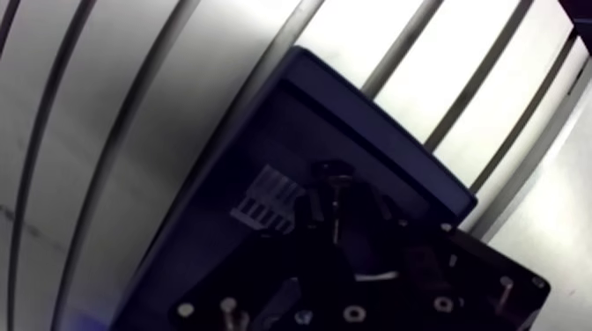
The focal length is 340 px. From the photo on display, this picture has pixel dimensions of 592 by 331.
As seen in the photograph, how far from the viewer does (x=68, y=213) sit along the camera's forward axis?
18.3 cm

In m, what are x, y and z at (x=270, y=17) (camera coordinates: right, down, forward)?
(-0.006, -0.072, 0.149)

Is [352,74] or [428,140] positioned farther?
[428,140]

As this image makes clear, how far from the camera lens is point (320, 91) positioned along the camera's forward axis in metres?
0.136

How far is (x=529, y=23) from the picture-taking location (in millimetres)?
152

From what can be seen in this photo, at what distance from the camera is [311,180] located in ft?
0.576

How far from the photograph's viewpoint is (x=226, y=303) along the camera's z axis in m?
0.095

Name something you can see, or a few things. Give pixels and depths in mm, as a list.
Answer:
- white label (263, 204): 180 mm
- bolt (335, 195): 162 mm

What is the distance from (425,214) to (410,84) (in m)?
0.077

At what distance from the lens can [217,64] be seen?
0.513 ft

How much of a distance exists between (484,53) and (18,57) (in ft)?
0.876

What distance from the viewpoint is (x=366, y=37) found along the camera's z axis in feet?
0.508

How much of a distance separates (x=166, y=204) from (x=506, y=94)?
214 mm

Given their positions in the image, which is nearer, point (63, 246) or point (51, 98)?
point (51, 98)

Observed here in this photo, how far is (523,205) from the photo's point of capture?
187mm

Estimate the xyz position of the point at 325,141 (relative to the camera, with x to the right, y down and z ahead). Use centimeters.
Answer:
(2.1, -1.4, 16.9)

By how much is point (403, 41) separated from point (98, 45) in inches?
6.25

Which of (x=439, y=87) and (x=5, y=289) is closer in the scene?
(x=439, y=87)
